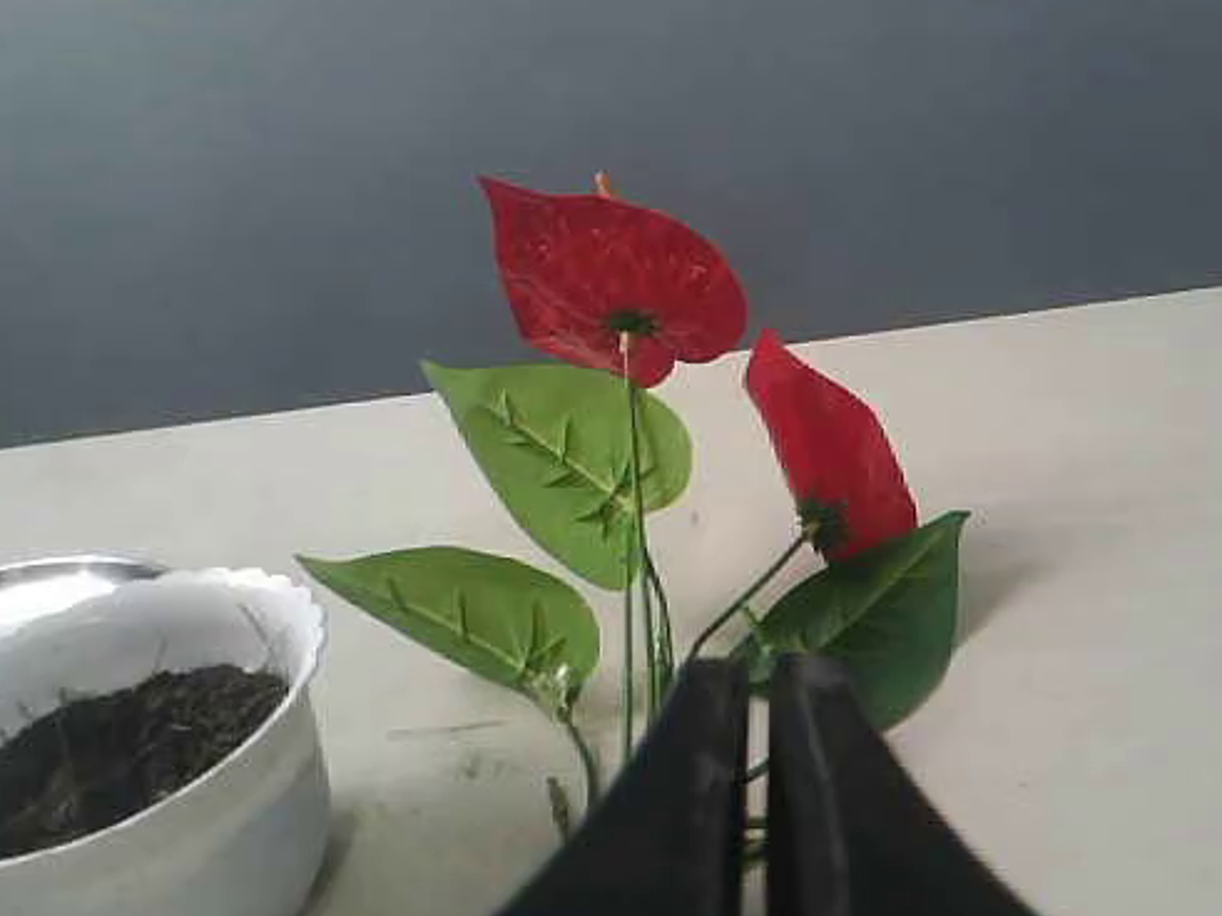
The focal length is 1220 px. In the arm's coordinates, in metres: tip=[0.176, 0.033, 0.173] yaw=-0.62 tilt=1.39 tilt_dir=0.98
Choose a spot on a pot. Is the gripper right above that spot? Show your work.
Pot: pixel (150, 830)
Spot straight below the gripper: below the picture
Offset right in the picture ≈ -0.174 m
Offset up in the picture ≈ 0.127 m
Picture right, in the arm's axes = (cos(yaw), sin(yaw)) = (cos(-0.62), sin(-0.62)) = (0.814, -0.581)
Picture up, in the arm's axes = (-sin(yaw), cos(yaw)) = (0.581, 0.814)
Move = offset right × picture right + offset up × picture up = -0.174 × (0.814, -0.581) + 0.127 × (0.581, 0.814) = (-0.068, 0.204) m
Goal = tip + move = (0.176, 0.033) + (-0.068, 0.204) = (0.108, 0.237) m
Distance to move = √((-0.068)² + 0.204²) = 0.215 m
Lined up (within 0.02 m)? 0.215 ≥ 0.02, so no
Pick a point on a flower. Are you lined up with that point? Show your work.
Flower: pixel (628, 282)
Spot straight below the gripper: below the picture
Offset right in the picture ≈ -0.063 m
Offset up in the picture ≈ 0.329 m
Picture right, in the arm's axes = (cos(yaw), sin(yaw)) = (cos(-0.62), sin(-0.62)) = (0.814, -0.581)
Picture up, in the arm's axes = (-sin(yaw), cos(yaw)) = (0.581, 0.814)
Move = offset right × picture right + offset up × picture up = -0.063 × (0.814, -0.581) + 0.329 × (0.581, 0.814) = (0.140, 0.304) m
Goal = tip + move = (0.176, 0.033) + (0.140, 0.304) = (0.316, 0.337) m
Distance to move = √(0.140² + 0.304²) = 0.335 m
Lined up (within 0.02 m)? 0.335 ≥ 0.02, so no
